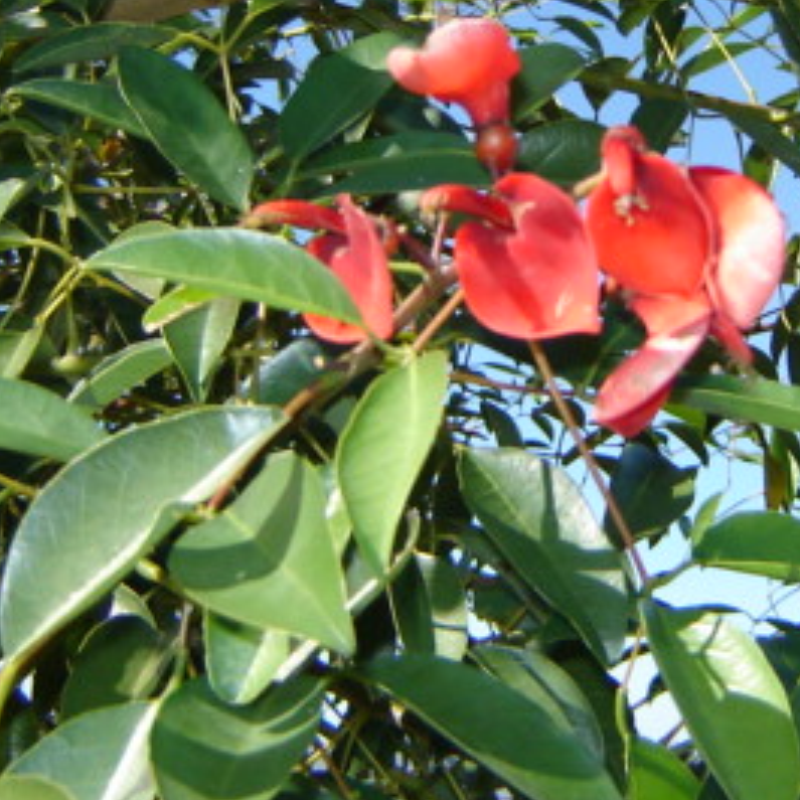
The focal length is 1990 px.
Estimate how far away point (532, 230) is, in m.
0.45
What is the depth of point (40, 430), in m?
0.46
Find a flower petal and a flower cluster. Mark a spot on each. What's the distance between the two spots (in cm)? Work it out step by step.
Flower petal: at (529, 264), depth ≈ 45.0 cm
Flower cluster: at (556, 243), depth ≈ 45.0 cm
Gap across the image ≈ 0.8 cm
Depth gap = 45.0 - 45.0 = 0.0 cm
Total distance = sqrt(gap across the image^2 + depth gap^2) = sqrt(0.8^2 + 0.0^2) = 0.8 cm
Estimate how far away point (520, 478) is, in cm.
50.6
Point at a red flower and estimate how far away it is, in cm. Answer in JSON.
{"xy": [677, 267], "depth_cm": 45.2}
